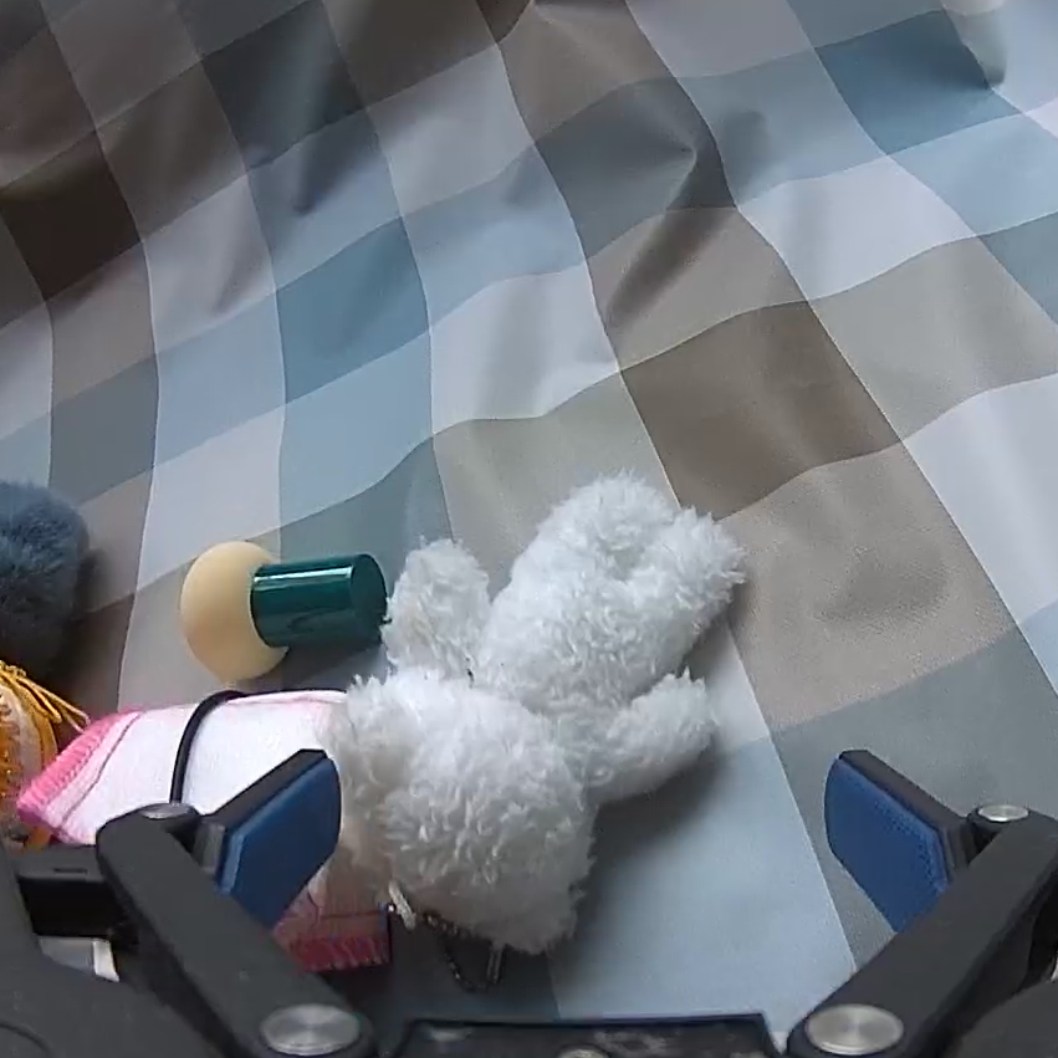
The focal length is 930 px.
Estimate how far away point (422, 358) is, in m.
0.31
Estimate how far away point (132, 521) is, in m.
0.32
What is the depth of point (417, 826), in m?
0.17
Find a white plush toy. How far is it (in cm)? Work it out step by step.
Location: (538, 704)
Endpoints: (384, 628), (684, 767)
Size in pixels = √((684 - 384)² + (767 - 628)²) = 331 px
Real size ≈ 7.1 cm
Depth = focal length · real size / size in pixels = 930 · 7.1 / 331 = 19.9 cm
